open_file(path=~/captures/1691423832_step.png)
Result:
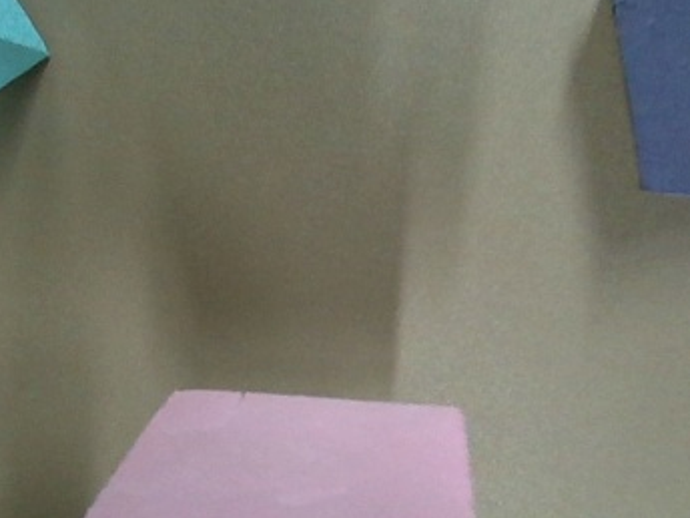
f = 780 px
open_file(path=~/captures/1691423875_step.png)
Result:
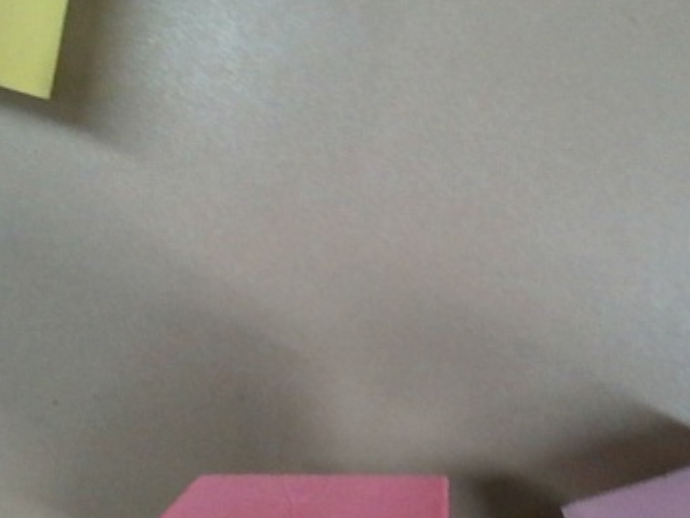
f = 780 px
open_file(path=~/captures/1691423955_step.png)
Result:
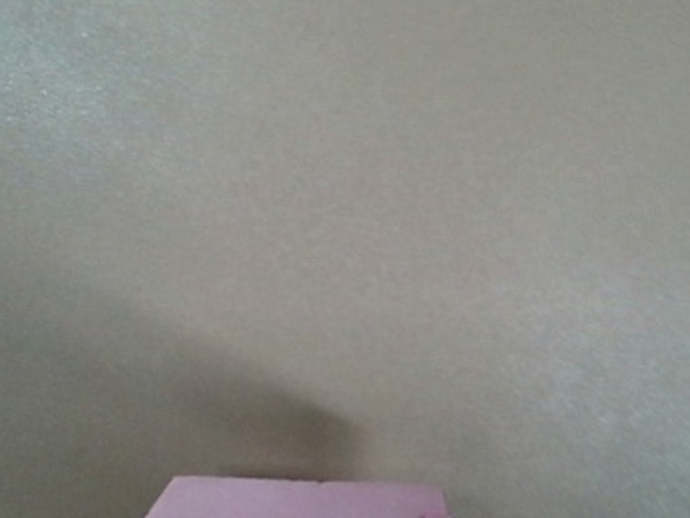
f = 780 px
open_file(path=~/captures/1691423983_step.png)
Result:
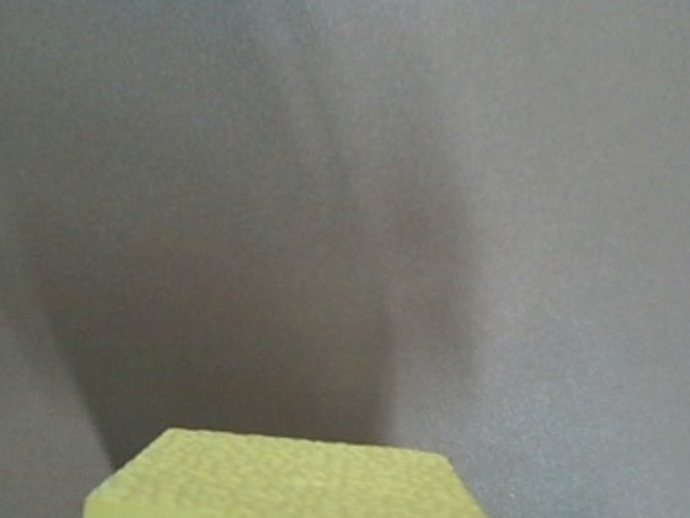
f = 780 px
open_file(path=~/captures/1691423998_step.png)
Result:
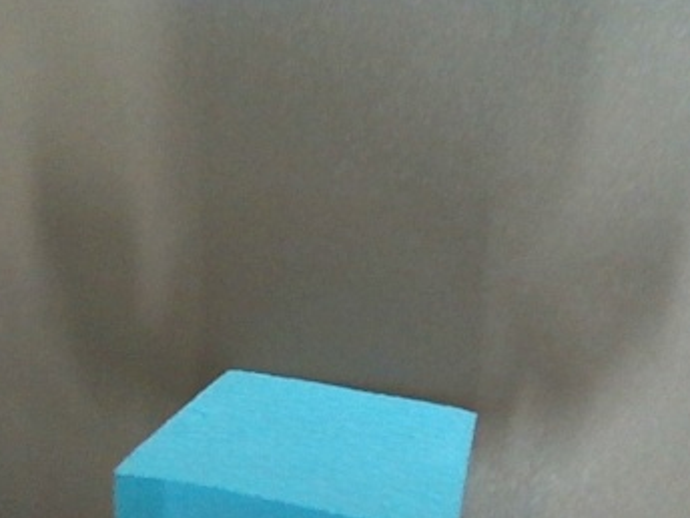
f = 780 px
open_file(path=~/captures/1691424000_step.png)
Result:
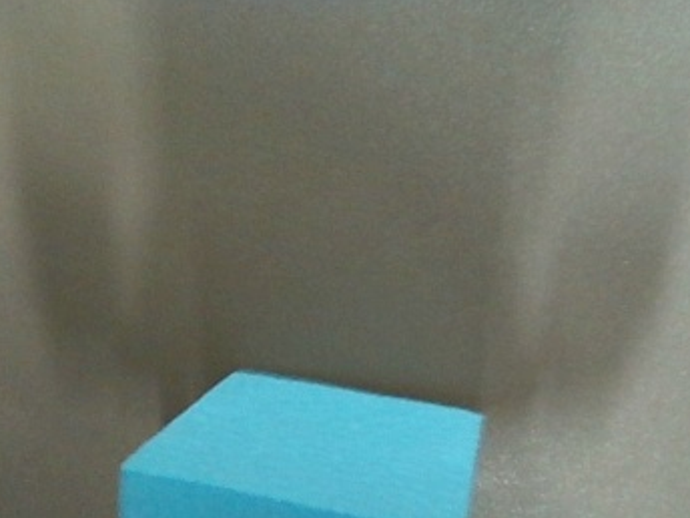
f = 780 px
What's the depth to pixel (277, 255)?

18 centimeters

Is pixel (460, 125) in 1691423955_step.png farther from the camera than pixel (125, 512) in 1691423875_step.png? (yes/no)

No

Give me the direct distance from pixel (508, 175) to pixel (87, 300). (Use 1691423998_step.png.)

10 centimeters

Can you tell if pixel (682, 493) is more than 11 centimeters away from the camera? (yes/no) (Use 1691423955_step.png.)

Yes

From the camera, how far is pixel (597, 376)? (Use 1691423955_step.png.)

21 centimeters

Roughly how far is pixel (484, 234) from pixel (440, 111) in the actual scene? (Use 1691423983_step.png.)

3 centimeters

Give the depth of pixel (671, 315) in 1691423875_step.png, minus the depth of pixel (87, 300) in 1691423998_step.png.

4 centimeters

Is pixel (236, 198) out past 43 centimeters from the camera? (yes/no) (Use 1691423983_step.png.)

No

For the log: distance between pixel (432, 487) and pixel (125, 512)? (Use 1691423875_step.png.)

13 centimeters

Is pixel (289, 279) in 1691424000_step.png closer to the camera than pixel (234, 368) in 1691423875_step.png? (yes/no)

Yes

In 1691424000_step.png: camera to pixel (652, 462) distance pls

17 centimeters

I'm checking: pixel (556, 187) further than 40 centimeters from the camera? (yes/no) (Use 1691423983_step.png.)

No

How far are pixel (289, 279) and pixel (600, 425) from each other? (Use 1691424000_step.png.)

8 centimeters

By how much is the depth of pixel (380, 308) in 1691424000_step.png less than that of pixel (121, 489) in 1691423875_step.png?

7 centimeters

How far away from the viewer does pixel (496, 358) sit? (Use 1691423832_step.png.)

24 centimeters

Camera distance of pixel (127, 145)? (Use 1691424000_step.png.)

18 centimeters

